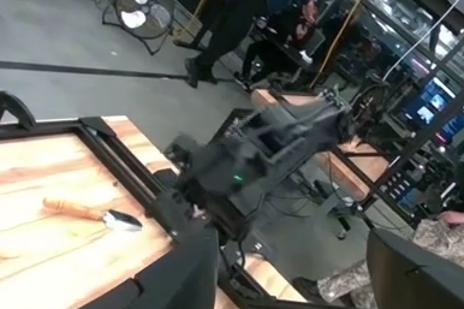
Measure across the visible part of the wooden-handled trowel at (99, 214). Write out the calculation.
Physical size: about 18.0 cm
Opposite edges: (45, 198), (141, 228)
Size in pixels = sqrt((141 - 45)^2 + (228 - 198)^2) = 101 px
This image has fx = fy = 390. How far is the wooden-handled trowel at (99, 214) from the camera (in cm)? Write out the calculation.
Depth = focal length * physical size / size in pixels = 390 * 18.0 / 101 = 69.5 cm
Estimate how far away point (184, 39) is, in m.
4.91
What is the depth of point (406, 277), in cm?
8.1
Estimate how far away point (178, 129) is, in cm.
337.5
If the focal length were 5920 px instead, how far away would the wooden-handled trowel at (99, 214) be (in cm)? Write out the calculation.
Depth = focal length * physical size / size in pixels = 5920 * 18.0 / 101 = 1055.0 cm
